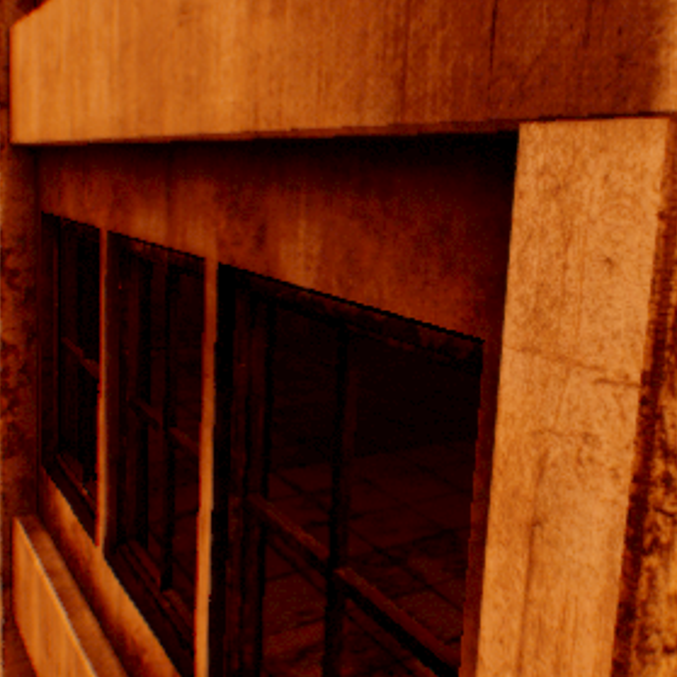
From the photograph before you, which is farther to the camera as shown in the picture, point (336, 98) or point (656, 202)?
point (336, 98)

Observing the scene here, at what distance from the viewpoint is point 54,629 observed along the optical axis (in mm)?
4552

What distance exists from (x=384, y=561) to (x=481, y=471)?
3669 mm

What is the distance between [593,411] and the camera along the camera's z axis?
104 cm

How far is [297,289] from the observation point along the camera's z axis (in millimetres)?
2279

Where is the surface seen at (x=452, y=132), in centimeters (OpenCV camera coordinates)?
(20, -36, 131)

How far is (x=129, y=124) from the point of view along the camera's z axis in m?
2.97

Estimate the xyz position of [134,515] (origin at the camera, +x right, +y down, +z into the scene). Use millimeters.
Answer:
(-915, 840, 4049)

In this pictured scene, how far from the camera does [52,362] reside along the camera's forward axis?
17.4ft

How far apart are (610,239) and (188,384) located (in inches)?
337

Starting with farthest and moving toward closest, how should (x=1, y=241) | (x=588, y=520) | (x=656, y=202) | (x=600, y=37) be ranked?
(x=1, y=241), (x=588, y=520), (x=600, y=37), (x=656, y=202)

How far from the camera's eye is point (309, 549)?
234 centimetres

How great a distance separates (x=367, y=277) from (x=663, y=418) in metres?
0.95

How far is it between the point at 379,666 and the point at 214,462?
1.74m

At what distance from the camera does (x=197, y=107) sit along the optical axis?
2.36m

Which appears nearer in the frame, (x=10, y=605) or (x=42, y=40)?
(x=42, y=40)

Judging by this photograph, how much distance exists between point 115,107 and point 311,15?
1.60 metres

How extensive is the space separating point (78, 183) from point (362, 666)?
110 inches

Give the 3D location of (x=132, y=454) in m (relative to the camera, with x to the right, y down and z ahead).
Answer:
(-0.92, 0.54, 3.99)

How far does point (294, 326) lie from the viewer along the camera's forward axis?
13.4 metres

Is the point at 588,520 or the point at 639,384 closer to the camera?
the point at 639,384

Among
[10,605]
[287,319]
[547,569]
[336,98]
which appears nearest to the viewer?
[547,569]

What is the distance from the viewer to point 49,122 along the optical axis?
4174 mm
